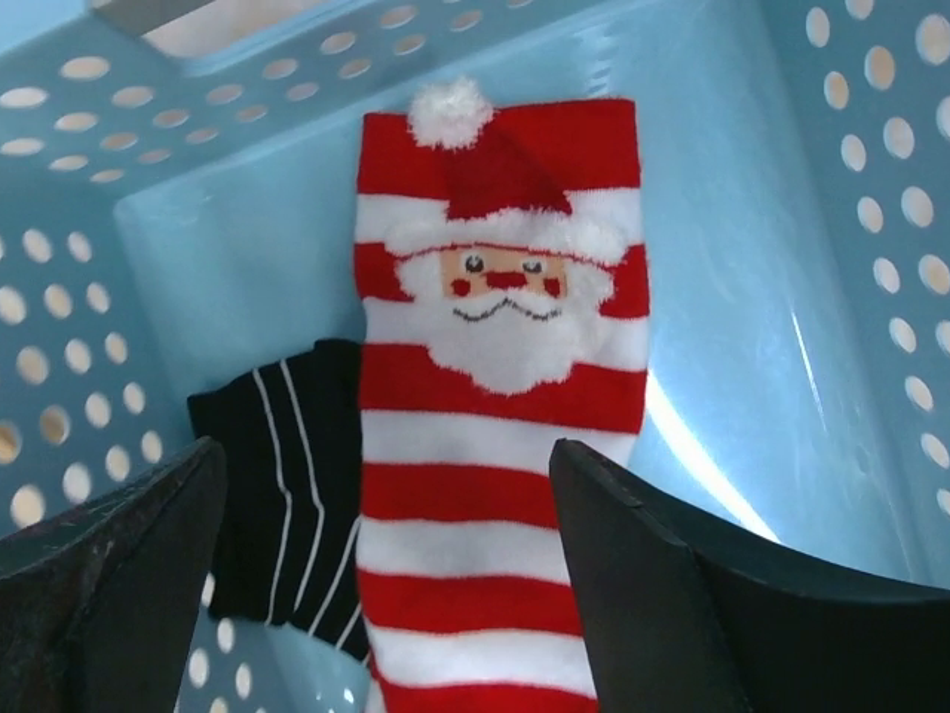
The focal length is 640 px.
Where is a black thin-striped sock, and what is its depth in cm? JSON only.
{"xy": [284, 461], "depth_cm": 19.4}
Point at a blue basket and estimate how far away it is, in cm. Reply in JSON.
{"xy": [3, 297], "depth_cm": 14.4}
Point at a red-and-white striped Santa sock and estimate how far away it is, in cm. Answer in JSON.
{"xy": [492, 372], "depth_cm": 17.7}
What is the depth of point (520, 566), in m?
0.179
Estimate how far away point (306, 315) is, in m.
0.192
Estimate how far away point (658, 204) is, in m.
0.176
